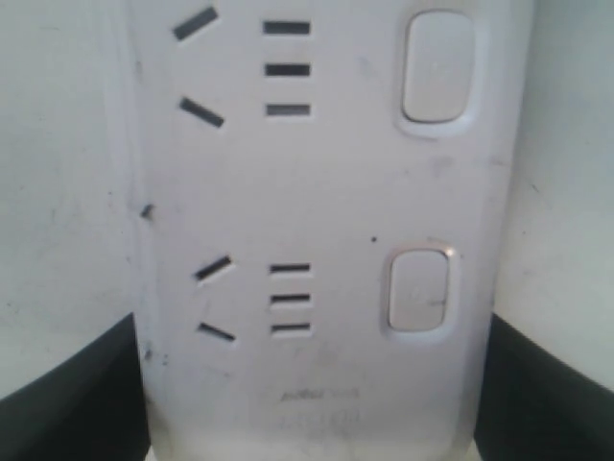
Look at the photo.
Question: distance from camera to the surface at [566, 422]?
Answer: The camera is separated from the surface at [566, 422] by 72 mm.

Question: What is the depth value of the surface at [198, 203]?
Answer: Looking through the camera, the surface at [198, 203] is about 71 mm away.

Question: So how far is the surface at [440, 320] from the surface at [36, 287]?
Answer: The 3D distance between the surface at [440, 320] and the surface at [36, 287] comes to 94 mm.

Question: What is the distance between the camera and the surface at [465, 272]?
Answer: From the lens, the surface at [465, 272] is about 78 mm away.

